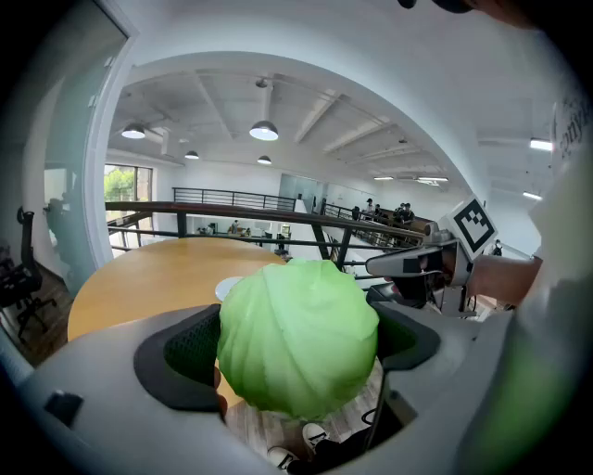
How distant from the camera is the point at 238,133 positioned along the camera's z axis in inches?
193.38

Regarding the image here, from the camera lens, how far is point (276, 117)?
4182mm

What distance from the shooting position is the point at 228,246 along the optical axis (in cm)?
84.8

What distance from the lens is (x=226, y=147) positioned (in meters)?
5.31

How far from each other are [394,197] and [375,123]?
466.7cm

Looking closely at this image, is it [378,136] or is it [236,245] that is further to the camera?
[378,136]

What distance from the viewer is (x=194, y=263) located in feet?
1.95

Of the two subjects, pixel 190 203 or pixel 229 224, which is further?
pixel 229 224

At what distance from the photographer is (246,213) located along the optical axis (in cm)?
95.0

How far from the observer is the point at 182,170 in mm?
5099

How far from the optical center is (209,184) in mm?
5746

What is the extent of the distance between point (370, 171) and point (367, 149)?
7.701 feet

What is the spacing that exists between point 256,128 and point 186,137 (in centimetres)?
408.6

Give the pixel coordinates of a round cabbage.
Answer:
(298, 336)

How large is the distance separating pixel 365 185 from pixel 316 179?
3.19 meters

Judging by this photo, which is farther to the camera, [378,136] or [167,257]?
[378,136]

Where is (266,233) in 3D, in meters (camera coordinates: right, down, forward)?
(-1.440, -0.135, 6.759)

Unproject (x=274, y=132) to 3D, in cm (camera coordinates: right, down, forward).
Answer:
(-37.2, -185.0, 213.2)
